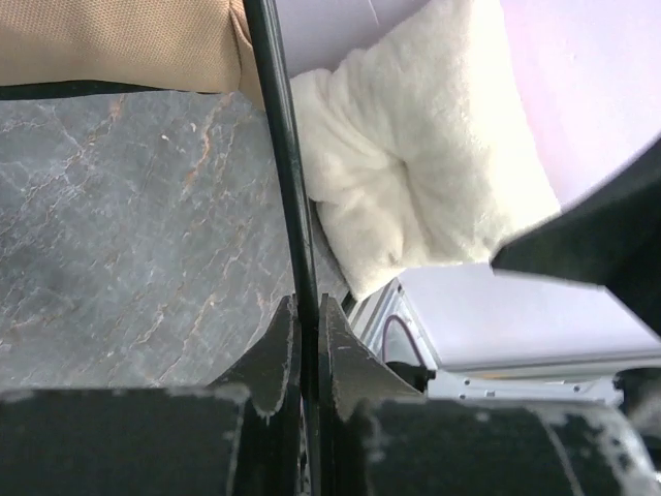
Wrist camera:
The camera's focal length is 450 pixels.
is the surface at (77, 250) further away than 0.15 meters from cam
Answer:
yes
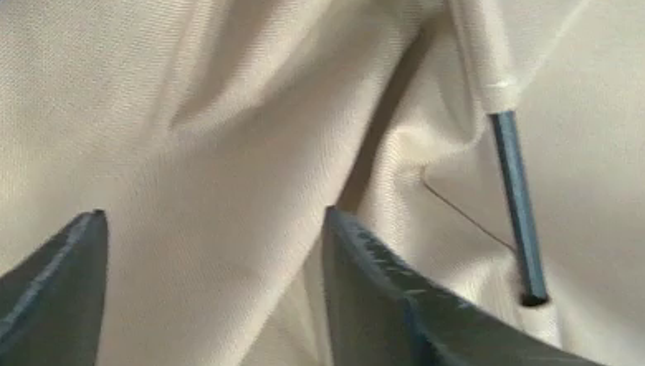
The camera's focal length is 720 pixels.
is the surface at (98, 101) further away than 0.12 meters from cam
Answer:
yes
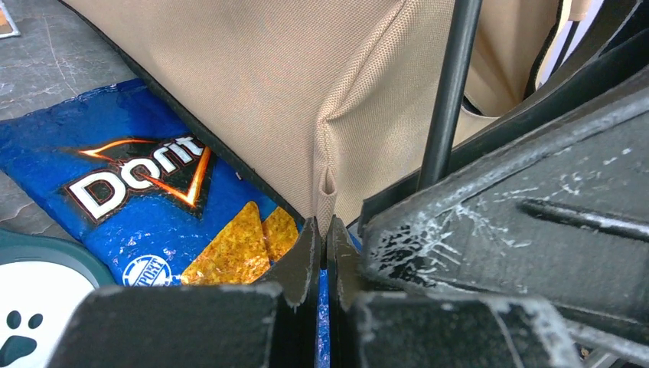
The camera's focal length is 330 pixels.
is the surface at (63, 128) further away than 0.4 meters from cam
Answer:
no
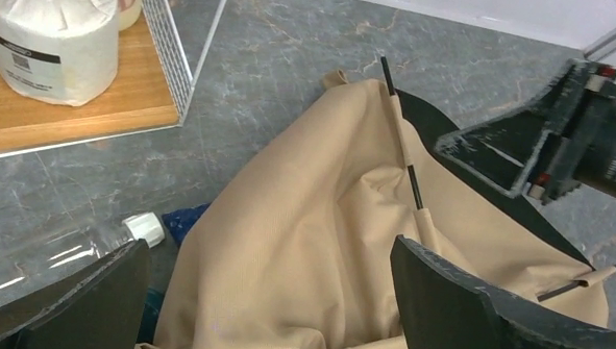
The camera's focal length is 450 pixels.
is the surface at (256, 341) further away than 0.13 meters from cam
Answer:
yes
